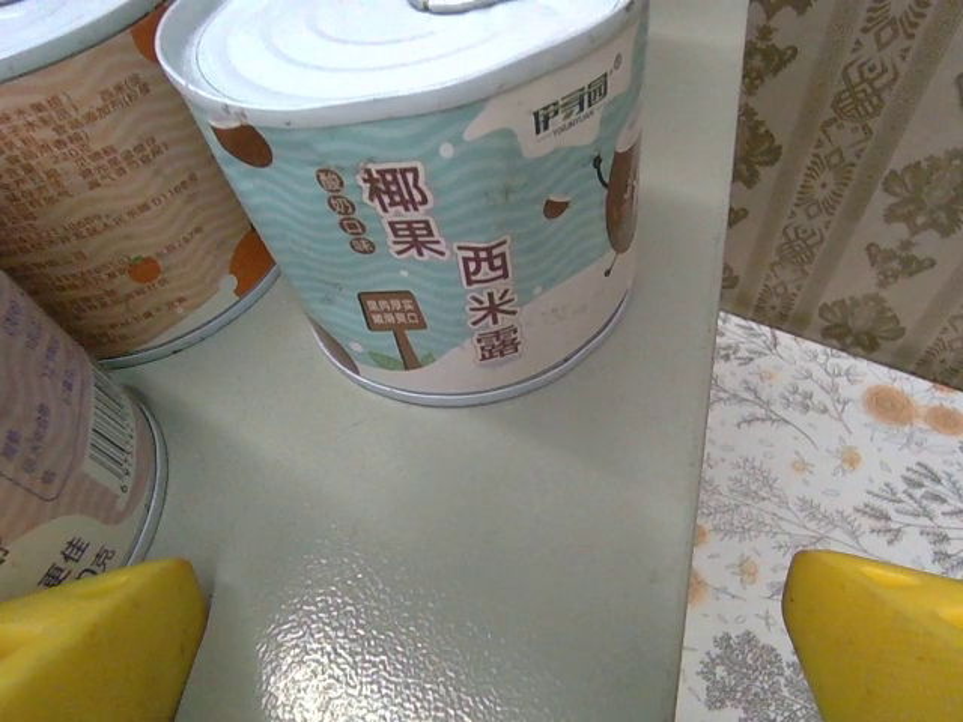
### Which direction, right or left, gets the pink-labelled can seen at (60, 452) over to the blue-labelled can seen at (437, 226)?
right

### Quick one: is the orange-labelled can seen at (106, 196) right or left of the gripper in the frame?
left

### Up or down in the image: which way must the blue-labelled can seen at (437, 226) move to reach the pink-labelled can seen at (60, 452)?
down

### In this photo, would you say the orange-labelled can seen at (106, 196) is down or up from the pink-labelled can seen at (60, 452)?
up

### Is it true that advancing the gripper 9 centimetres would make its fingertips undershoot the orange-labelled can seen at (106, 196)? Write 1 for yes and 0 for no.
0

